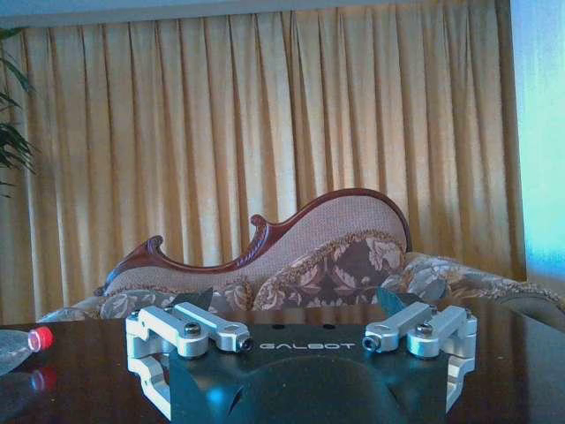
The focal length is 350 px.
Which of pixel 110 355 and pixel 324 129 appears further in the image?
pixel 324 129

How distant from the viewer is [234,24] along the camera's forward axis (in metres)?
2.389

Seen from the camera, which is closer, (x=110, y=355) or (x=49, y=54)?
(x=110, y=355)

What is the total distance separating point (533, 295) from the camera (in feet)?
3.223

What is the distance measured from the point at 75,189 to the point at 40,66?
894 millimetres

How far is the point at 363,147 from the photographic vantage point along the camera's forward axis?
8.013ft

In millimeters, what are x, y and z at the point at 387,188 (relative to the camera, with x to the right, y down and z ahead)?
(772, -181, 2436)

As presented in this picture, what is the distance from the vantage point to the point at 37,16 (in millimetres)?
2190

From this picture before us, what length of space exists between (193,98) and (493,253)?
2386 millimetres

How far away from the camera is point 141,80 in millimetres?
2403

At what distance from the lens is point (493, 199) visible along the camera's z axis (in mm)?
2426

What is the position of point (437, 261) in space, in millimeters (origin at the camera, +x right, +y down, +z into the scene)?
(687, 203, 1488)

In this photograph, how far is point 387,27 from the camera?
7.924 feet

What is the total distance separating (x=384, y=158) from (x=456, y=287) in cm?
145.6

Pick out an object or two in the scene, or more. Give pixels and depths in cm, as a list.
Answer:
- bottle (19,347): 47.9 cm

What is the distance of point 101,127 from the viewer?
241.0cm

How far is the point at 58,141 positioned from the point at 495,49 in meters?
3.153
